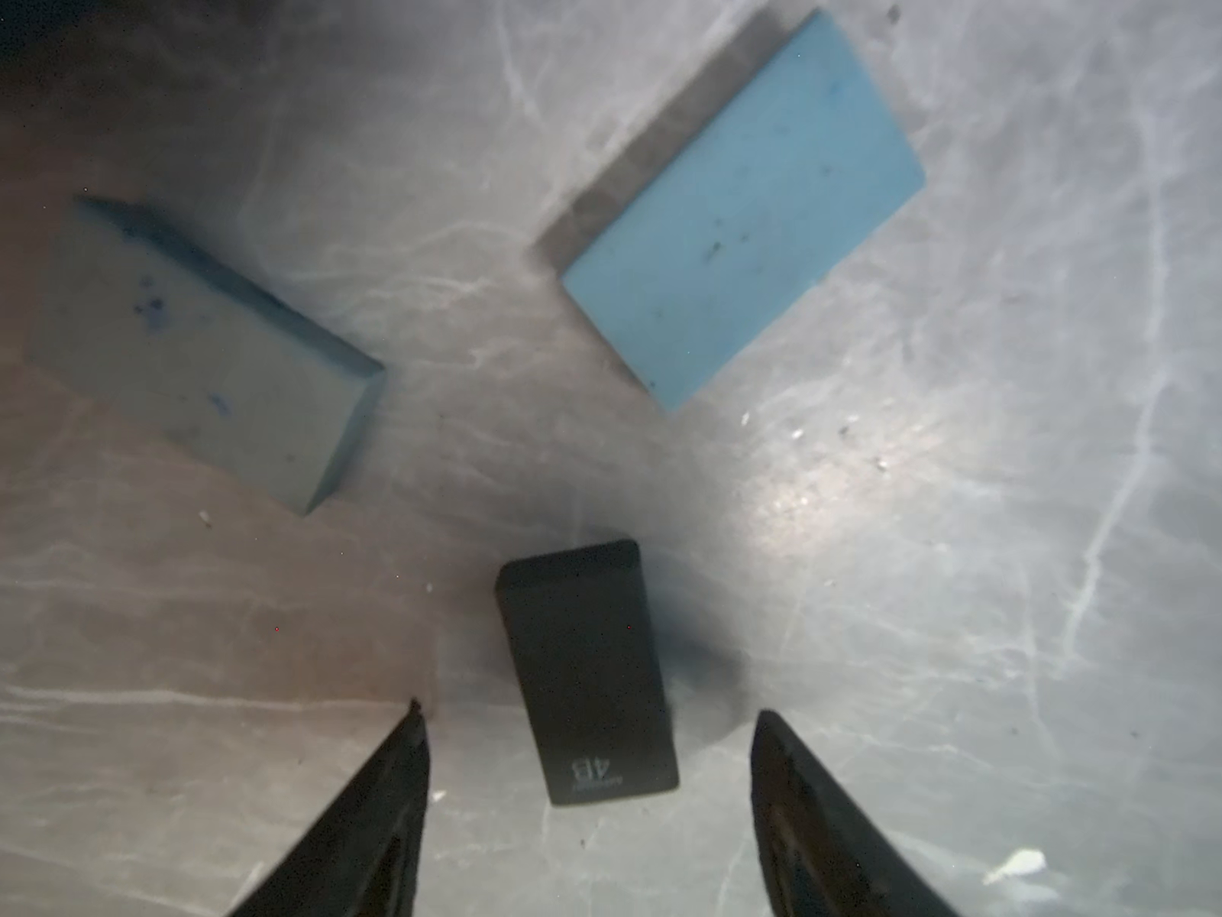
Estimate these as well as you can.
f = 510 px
Q: What's the camera depth reading for the light blue eraser?
[A] 3 inches
[B] 2 inches
[C] 1 inch
[D] 4 inches
A: A
Q: Grasp planning: width of the light blue eraser?
[A] 1 inch
[B] 2 inches
A: A
